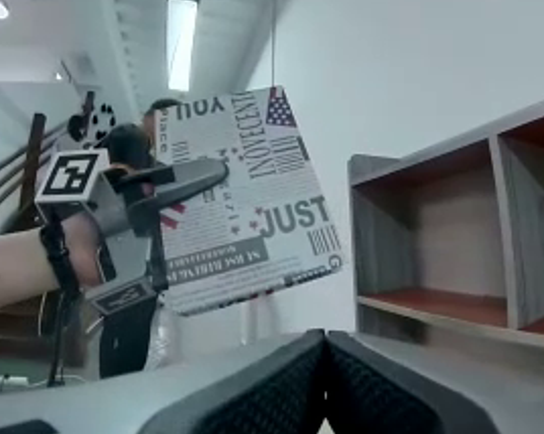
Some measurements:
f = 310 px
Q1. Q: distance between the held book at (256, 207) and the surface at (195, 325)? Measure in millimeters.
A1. 1254 mm.

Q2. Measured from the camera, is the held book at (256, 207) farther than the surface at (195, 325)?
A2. No.

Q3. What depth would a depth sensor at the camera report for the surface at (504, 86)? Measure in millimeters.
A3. 366 mm.

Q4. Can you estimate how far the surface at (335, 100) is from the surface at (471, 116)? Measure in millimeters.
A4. 565 mm.

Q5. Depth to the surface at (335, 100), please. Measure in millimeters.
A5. 940 mm.

